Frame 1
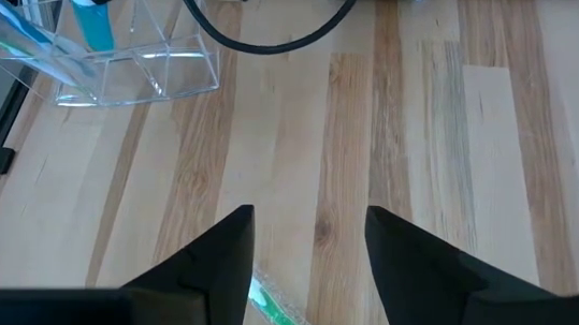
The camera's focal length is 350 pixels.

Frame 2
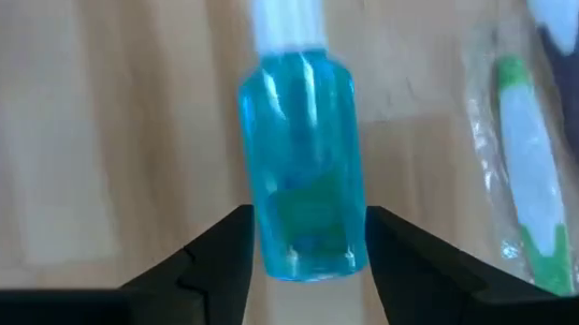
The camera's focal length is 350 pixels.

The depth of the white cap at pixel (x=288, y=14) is ten centimetres.
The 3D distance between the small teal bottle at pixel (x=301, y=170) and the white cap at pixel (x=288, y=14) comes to four centimetres.
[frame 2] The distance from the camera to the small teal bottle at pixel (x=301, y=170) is ten centimetres.
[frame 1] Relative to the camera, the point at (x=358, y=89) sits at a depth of thirty-five centimetres.
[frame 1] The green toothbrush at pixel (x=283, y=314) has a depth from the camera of twenty-six centimetres.
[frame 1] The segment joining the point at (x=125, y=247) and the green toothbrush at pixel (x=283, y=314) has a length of fifteen centimetres.
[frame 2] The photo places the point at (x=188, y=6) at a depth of eleven centimetres.
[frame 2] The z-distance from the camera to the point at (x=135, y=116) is twelve centimetres.
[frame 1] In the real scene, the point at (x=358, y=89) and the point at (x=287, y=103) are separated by seven centimetres, point to point.
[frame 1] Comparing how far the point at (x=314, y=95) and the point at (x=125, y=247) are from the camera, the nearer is the point at (x=125, y=247).
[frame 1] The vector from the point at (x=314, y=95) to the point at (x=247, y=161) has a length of nine centimetres.
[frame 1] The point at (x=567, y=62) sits thirty-five centimetres from the camera.
